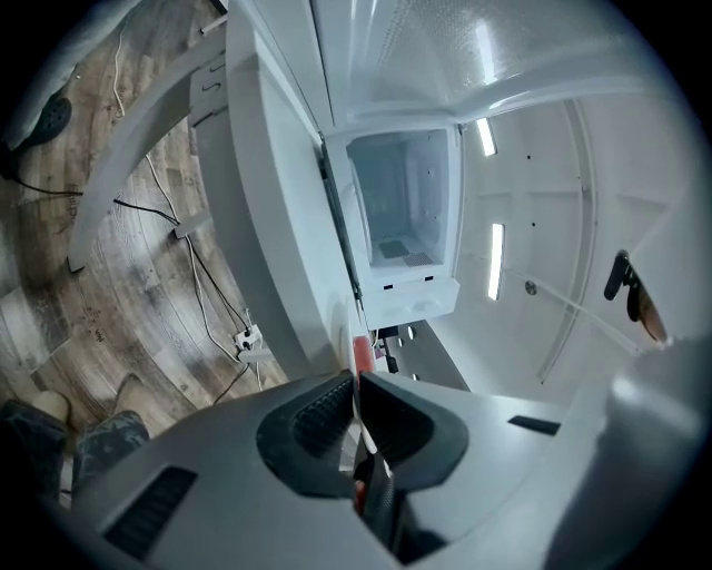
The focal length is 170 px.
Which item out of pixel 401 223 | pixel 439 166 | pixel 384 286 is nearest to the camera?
pixel 439 166

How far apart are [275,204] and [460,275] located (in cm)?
483.2

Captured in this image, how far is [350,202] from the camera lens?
0.887 feet

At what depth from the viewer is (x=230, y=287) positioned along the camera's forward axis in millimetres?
813

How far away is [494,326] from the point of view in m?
2.89

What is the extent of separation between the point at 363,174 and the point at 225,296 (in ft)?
2.92

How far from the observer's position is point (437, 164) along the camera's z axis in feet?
0.89

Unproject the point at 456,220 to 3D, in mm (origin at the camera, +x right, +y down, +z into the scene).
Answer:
(206, -133, 300)

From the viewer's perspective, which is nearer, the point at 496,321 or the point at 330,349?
the point at 330,349

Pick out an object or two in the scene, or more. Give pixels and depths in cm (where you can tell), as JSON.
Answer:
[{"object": "plate", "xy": [357, 413]}, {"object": "food", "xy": [362, 355], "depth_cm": 15.5}]

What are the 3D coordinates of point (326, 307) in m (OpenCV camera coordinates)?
(-0.023, 0.018, 0.132)

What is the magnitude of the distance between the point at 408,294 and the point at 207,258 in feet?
3.13

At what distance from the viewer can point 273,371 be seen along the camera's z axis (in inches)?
39.60

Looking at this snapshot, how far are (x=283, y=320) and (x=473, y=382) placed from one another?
319.0 centimetres

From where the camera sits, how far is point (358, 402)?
0.10m

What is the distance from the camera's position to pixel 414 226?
51.2 cm

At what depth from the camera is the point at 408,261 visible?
1.331ft

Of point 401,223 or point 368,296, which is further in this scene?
point 401,223
